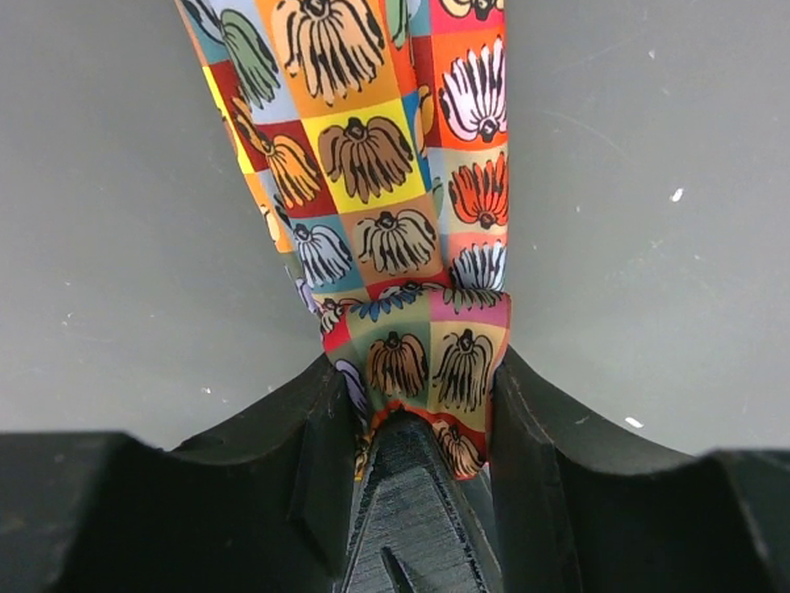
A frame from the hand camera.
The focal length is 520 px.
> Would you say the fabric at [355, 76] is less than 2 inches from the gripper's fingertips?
no
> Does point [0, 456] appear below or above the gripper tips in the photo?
below
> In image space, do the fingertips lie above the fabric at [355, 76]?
no
